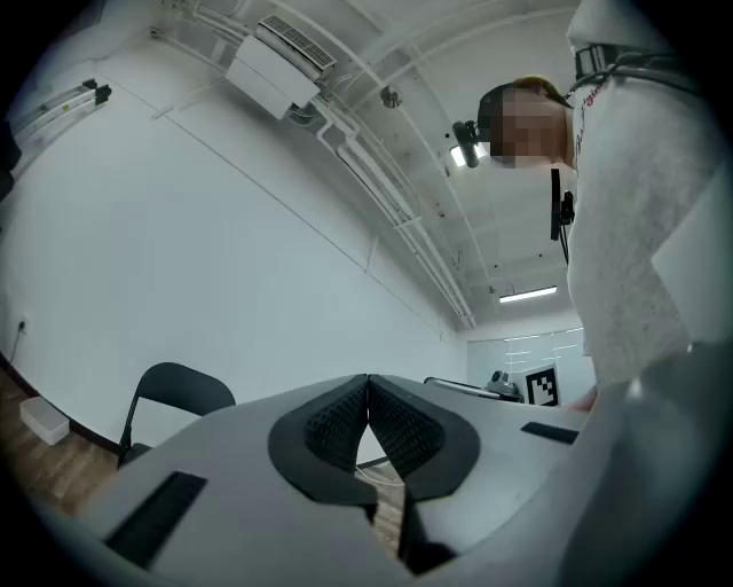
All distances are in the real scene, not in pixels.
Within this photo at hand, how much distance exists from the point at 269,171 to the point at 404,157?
1720mm

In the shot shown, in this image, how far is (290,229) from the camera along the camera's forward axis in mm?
1336

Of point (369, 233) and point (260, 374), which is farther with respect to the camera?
point (369, 233)

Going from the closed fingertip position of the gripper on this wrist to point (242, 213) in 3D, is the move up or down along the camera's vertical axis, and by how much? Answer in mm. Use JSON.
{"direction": "up", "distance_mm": 627}

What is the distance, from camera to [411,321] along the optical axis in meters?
2.488

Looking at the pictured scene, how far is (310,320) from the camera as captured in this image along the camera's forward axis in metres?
1.338

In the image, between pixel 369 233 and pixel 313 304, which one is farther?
pixel 369 233

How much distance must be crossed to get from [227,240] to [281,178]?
0.801 m

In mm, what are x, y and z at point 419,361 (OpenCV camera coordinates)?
(825, 1072, 2480)

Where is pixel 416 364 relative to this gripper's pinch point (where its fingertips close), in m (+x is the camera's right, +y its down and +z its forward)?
(0.738, 1.016, 2.286)

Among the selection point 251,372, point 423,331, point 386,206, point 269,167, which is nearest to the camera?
point 251,372

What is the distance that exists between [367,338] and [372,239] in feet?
4.091

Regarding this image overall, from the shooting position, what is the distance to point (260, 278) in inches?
43.44

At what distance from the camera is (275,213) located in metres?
1.254

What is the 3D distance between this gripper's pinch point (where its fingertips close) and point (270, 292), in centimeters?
123.9

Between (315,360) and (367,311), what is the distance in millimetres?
761

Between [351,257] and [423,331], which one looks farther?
[423,331]

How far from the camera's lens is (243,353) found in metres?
0.930

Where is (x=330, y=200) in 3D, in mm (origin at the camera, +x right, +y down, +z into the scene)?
(-388, -1007, 1745)

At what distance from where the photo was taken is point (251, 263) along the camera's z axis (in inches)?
42.06

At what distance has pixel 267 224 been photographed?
3.907 ft

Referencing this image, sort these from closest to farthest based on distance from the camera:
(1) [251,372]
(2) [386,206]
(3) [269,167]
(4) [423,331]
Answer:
(1) [251,372]
(3) [269,167]
(2) [386,206]
(4) [423,331]

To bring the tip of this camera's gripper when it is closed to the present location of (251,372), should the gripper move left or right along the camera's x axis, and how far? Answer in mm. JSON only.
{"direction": "left", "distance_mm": 746}

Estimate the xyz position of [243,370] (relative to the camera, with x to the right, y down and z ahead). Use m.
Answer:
(-0.774, 0.501, 0.905)

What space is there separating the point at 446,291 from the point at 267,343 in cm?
267.8

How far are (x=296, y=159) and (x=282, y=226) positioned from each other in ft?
2.856

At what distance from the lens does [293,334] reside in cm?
121.2
